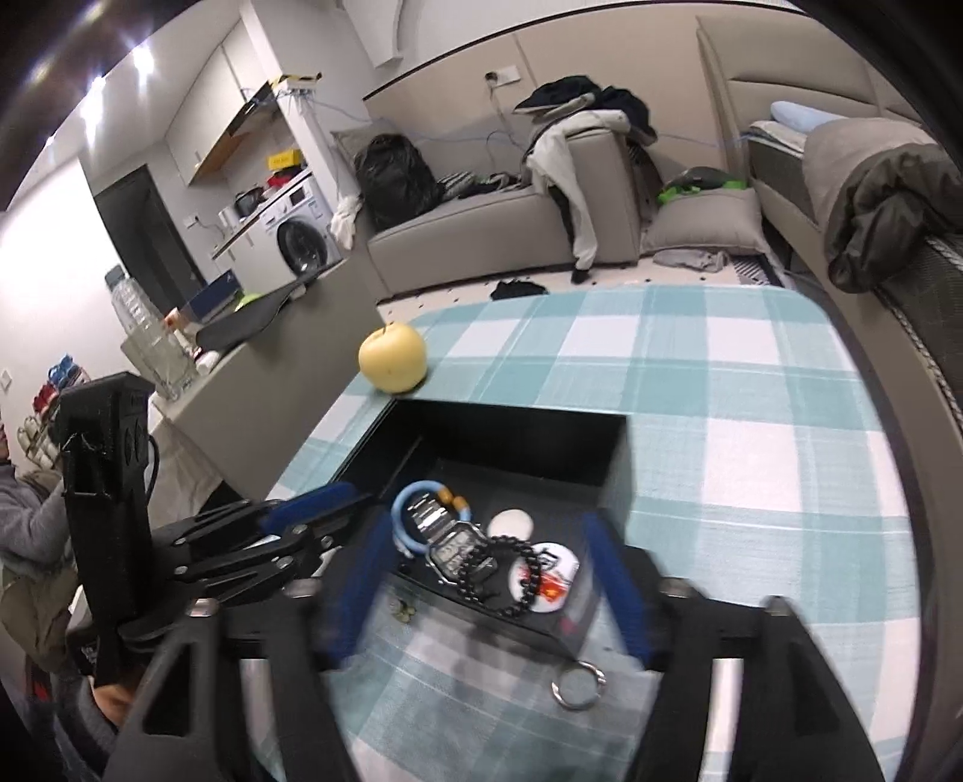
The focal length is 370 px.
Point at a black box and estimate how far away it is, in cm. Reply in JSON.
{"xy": [560, 465], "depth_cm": 24.1}
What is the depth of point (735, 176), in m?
1.069
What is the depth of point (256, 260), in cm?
213.6
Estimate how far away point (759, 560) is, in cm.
16.2
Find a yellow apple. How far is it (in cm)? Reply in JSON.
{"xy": [392, 357], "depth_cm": 36.7}
